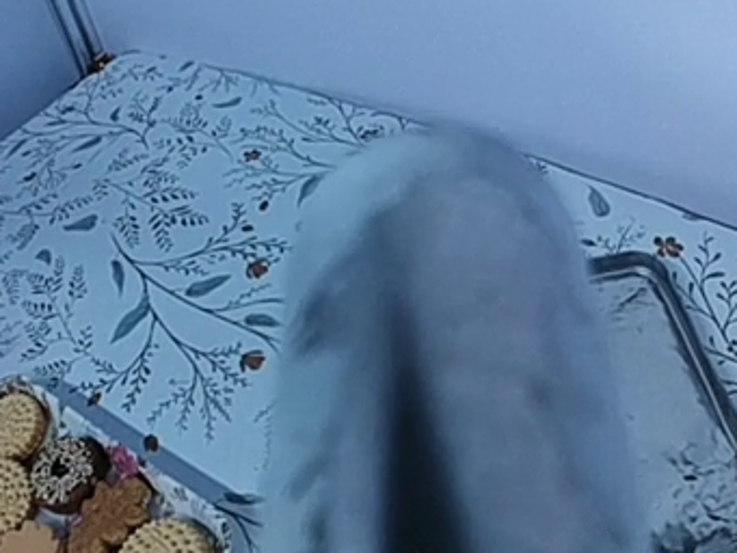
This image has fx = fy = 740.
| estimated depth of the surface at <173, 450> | 38.3 centimeters |
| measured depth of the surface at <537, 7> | 42.5 centimeters |
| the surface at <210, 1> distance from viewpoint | 61.7 centimeters |
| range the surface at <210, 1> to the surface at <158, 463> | 41.9 centimeters |
